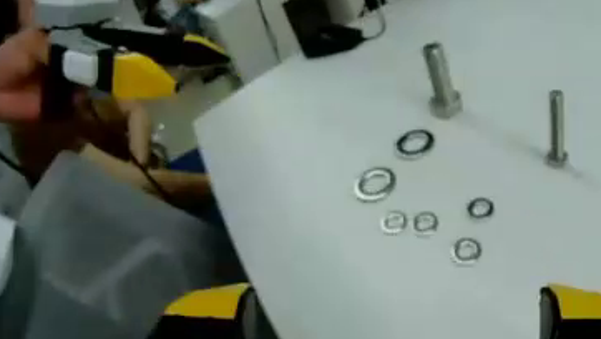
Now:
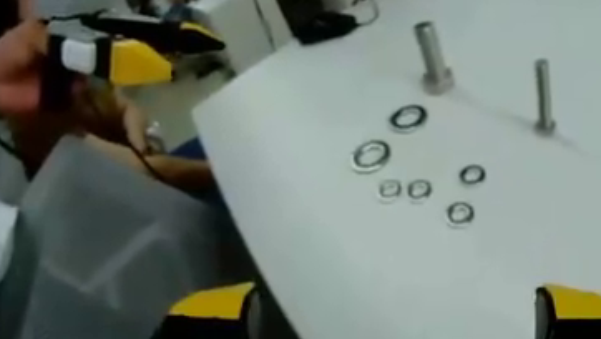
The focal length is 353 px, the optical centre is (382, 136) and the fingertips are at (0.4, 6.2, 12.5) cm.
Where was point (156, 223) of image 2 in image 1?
[156, 237]
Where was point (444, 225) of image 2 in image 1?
[451, 262]
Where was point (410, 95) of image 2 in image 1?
[417, 119]
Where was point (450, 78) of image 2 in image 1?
[459, 102]
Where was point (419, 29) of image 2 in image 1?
[427, 50]
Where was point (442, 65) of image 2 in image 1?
[450, 88]
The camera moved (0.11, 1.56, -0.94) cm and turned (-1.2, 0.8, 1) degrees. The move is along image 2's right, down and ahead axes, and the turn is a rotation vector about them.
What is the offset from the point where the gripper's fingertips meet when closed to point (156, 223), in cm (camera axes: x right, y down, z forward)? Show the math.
Same point in image 1: (156, 237)
Lens distortion: too large to triangulate
Depth ≈ 26.4 cm
Right of the camera ≈ -20.3 cm
Down from the camera ≈ 7.8 cm
Offset = (right, down, depth) - fingertips = (-20.3, 7.8, 26.4) - (0.4, 6.2, 12.5) = (-20.7, 1.6, 13.9) cm
If I closed now, would that point be between the fingertips? no
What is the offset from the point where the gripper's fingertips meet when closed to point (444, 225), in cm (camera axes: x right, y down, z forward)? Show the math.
Same point in image 1: (451, 262)
Lens distortion: too large to triangulate
Depth ≈ 22.3 cm
Right of the camera ≈ 4.1 cm
Down from the camera ≈ 5.8 cm
Offset = (right, down, depth) - fingertips = (4.1, 5.8, 22.3) - (0.4, 6.2, 12.5) = (3.7, -0.4, 9.8) cm
If I closed now, would that point be between the fingertips? no
